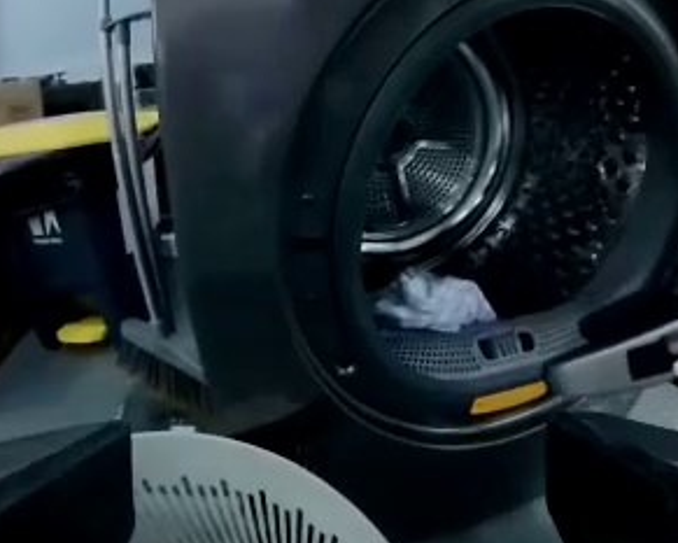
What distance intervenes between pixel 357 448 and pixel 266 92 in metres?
0.32

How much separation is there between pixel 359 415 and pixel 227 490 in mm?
156

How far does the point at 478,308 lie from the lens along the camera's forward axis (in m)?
0.38

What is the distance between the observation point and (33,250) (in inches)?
25.63

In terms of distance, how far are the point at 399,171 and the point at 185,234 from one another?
0.57m

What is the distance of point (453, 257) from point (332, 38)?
2.173 feet

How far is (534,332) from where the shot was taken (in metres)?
0.37

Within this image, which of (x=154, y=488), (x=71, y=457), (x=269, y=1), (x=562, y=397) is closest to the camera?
(x=71, y=457)

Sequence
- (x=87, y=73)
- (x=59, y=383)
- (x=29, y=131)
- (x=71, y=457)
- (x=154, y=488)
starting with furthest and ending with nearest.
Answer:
1. (x=87, y=73)
2. (x=59, y=383)
3. (x=29, y=131)
4. (x=154, y=488)
5. (x=71, y=457)

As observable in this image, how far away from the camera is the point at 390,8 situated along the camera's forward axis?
0.16m

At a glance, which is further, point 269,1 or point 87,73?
point 87,73

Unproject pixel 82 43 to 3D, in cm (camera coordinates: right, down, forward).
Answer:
(-92.2, -81.1, 95.6)

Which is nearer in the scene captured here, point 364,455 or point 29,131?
point 364,455

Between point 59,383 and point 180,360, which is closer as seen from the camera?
point 180,360

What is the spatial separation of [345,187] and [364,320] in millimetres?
107

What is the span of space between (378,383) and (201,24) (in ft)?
0.95

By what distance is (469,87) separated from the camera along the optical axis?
2.095 feet

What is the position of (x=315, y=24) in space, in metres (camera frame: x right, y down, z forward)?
(-0.012, -0.128, 0.159)

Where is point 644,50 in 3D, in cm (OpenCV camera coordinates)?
(26.1, -18.6, 21.1)

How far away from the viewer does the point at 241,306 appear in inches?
9.15

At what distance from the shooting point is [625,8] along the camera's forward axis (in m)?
0.19

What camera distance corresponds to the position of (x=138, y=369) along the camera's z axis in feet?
1.94

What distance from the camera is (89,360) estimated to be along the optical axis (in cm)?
76.1
